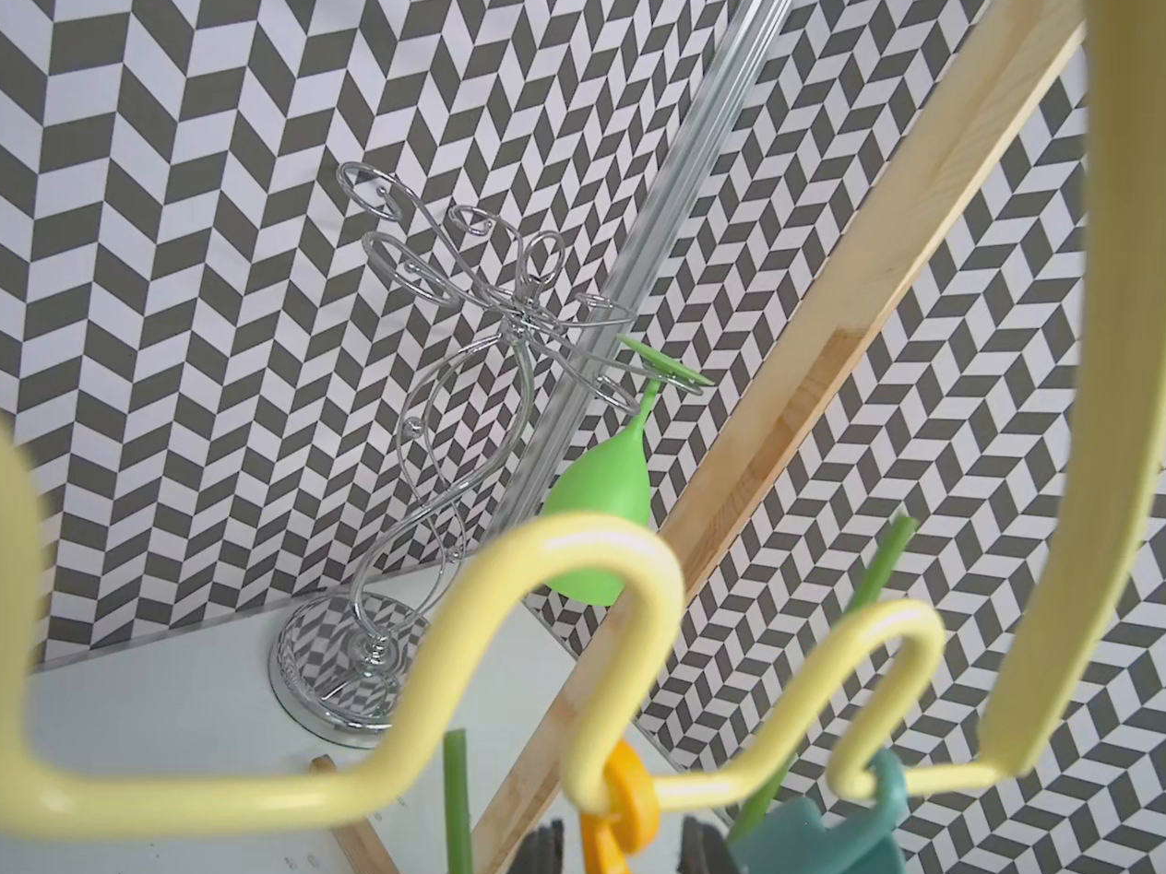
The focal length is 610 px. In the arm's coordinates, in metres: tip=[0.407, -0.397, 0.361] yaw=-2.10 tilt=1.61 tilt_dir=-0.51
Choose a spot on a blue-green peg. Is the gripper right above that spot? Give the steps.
Blue-green peg: pixel (831, 857)
Going straight down, the gripper lands at: (590, 841)
Offset right in the image ~ 0.043 m
Offset up in the image ~ 0.008 m (as if seen from straight overhead; perspective puts the point's pixel below the landing spot)
Image right, in the arm's axes = (cos(yaw), sin(yaw)) = (cos(-2.10), sin(-2.10)) = (-0.505, -0.863)
Image up, in the arm's axes = (-sin(yaw), cos(yaw)) = (0.863, -0.505)
Move = offset right * image right + offset up * image up = 0.043 * (-0.505, -0.863) + 0.008 * (0.863, -0.505) = (-0.015, -0.041) m
Goal = tip + move = (0.407, -0.397) + (-0.015, -0.041) = (0.392, -0.438) m
Distance to move = sqrt((-0.015)**2 + (-0.041)**2) = 0.044 m
Lined up (within 0.02 m)? 0.044 >= 0.02, so no
